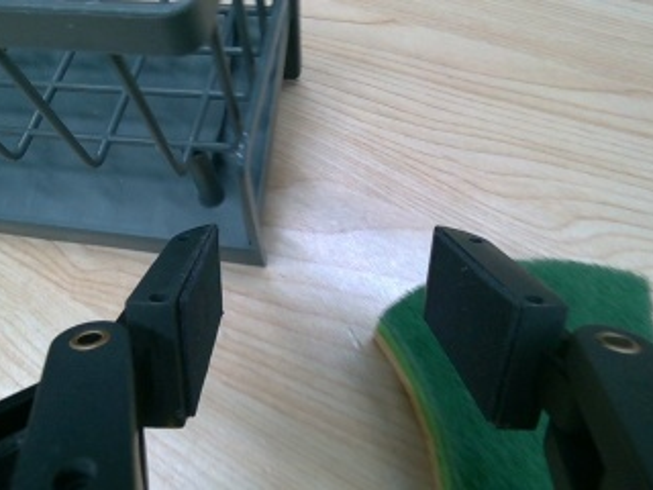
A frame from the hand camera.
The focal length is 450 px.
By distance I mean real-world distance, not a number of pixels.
I'd like to know the distance between the spot at (11, 266) and the spot at (368, 260). A rough figure will do.
~0.14 m

Estimate the camera's range to the spot at (629, 56). A rough figure will do.
~0.21 m

What's the camera depth reading for the spot at (549, 325)? A rough figure will do.
~0.07 m

